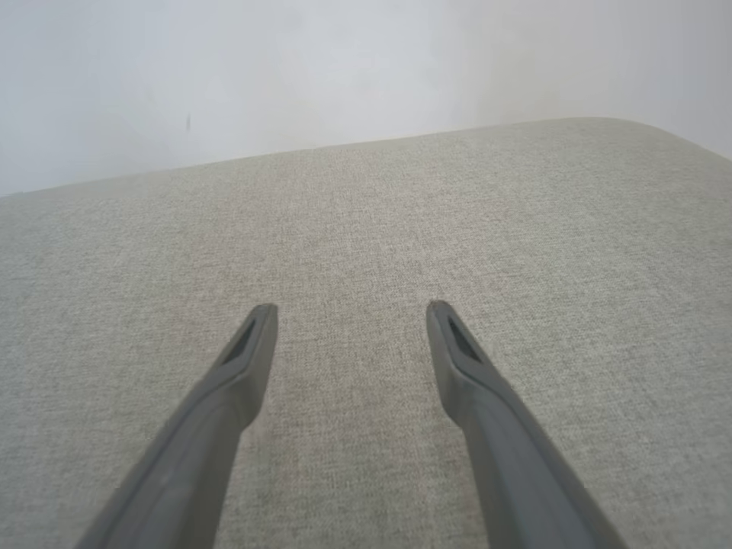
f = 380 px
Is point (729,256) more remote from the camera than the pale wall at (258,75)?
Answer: Nope.
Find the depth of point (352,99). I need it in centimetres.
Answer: Maybe 48 centimetres.
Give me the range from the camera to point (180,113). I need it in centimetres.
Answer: Around 47 centimetres.
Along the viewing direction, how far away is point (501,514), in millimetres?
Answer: I'd estimate 61 millimetres.
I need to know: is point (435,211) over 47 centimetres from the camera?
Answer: Nope.
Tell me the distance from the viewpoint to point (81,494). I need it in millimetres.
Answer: 108 millimetres from the camera.
